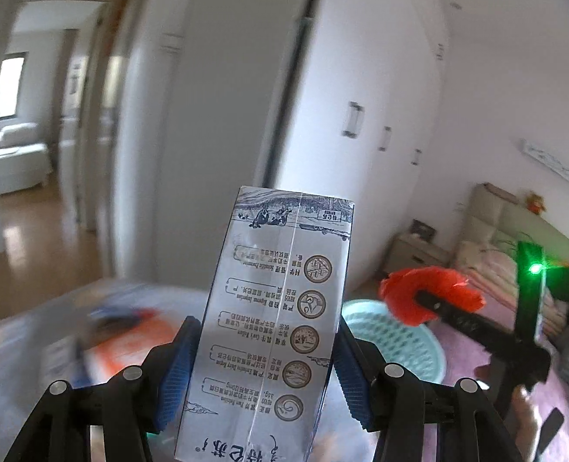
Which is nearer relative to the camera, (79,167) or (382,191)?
(382,191)

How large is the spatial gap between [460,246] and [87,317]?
2.281 m

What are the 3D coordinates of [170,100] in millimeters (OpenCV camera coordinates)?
(-434, -524, 900)

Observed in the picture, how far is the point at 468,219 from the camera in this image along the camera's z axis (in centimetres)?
186.2

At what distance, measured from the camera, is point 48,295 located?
114.6cm

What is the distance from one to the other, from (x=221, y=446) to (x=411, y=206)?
2601 millimetres

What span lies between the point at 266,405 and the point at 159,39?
1120mm

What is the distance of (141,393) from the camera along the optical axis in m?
0.057

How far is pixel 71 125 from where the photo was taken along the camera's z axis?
177.7cm

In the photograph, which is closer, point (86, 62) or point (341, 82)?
point (341, 82)

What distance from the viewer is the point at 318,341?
0.093 metres

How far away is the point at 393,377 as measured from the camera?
0.220 feet

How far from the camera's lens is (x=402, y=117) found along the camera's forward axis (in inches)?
50.65

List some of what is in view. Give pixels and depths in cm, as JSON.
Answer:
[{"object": "milk carton", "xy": [265, 336], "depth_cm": 9.5}]

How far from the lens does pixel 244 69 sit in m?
0.655

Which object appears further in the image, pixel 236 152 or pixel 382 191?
pixel 382 191

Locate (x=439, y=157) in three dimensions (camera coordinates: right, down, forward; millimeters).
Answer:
(1410, -688, 2074)

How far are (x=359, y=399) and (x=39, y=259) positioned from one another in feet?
7.406
